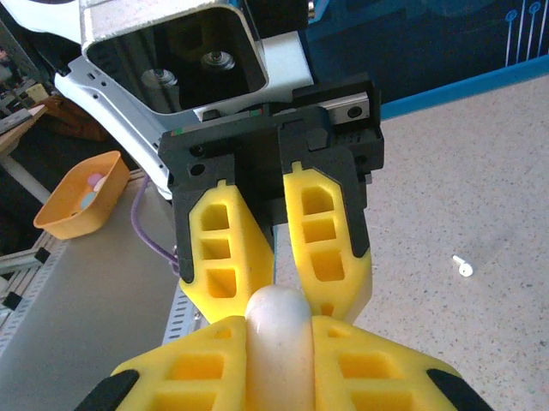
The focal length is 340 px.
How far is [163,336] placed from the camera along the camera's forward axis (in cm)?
49.1

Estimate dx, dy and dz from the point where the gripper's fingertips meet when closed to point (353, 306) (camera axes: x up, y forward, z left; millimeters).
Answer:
(4, 12, -23)

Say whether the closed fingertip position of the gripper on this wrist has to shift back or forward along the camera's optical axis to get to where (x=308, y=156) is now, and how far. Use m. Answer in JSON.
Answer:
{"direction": "forward", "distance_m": 0.027}

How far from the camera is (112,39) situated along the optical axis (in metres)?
0.088

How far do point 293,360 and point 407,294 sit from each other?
14.43 inches

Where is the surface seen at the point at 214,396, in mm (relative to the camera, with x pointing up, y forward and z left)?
(-32, 56, 10)

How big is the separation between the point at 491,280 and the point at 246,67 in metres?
0.400

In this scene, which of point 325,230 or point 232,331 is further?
point 325,230

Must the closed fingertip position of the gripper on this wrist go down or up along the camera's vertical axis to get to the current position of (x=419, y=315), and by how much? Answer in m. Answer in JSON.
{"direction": "down", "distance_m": 0.088}

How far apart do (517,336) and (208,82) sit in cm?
38.9

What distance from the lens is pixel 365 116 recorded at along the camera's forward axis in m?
0.135

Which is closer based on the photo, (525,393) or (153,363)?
(153,363)

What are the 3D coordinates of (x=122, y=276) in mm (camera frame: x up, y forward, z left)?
(-124, 615, 282)

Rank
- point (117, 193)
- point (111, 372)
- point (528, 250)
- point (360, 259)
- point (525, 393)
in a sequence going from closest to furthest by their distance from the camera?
point (360, 259) → point (525, 393) → point (528, 250) → point (111, 372) → point (117, 193)

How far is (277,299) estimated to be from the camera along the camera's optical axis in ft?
0.295

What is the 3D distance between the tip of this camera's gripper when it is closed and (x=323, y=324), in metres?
0.016

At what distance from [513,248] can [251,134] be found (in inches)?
15.94

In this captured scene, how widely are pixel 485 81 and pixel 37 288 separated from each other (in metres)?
0.994

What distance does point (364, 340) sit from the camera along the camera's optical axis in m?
0.074

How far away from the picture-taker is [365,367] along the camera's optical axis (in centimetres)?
7.1

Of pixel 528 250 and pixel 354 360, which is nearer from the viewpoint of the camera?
pixel 354 360

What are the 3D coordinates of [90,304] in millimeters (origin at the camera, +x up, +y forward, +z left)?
(-170, 592, 330)

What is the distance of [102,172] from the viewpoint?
88.2 cm

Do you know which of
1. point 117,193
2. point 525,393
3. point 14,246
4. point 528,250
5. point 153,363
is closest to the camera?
point 153,363

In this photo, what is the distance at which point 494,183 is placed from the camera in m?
0.472

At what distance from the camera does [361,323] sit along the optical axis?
15.76 inches

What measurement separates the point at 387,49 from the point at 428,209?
0.357 meters
